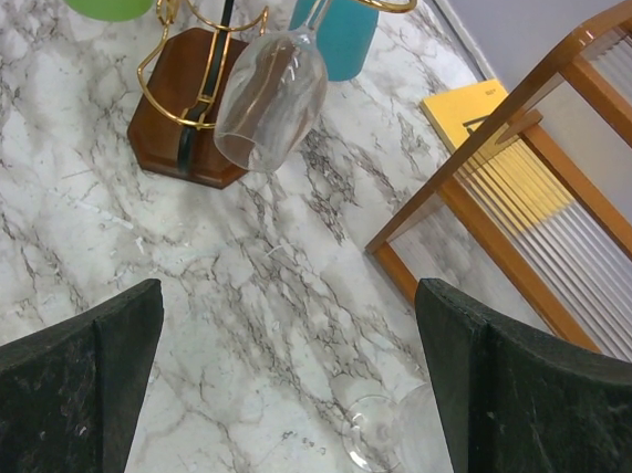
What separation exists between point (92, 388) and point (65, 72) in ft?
1.637

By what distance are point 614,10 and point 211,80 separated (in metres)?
0.385

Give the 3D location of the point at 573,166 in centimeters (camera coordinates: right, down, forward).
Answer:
(23.4, -6.4, 39.5)

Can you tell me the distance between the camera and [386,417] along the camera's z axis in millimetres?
424

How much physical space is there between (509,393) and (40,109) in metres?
0.524

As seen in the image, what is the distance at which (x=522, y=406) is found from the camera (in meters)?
0.080

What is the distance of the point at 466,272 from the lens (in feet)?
1.687

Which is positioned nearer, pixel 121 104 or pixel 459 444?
pixel 459 444

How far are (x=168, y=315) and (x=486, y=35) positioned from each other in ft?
2.048

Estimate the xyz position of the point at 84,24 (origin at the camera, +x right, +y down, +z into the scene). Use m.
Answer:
(-0.279, -0.255, 0.513)

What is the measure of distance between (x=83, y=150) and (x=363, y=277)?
32.6 centimetres

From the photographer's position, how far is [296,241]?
47.3 cm

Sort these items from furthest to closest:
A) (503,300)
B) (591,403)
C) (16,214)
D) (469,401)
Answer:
(503,300), (16,214), (469,401), (591,403)

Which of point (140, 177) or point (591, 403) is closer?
point (591, 403)

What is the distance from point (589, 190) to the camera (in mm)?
387

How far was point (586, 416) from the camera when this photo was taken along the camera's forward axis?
2.44 inches

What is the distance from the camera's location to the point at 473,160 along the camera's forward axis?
331 millimetres

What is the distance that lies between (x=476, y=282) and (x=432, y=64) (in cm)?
33.9

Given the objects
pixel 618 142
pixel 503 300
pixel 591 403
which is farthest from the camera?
pixel 618 142

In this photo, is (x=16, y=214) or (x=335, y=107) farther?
(x=335, y=107)

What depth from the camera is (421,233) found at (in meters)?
0.518

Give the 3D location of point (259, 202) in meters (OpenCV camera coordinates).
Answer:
(-0.062, -0.037, 0.480)

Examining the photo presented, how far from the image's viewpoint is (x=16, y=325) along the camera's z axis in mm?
370
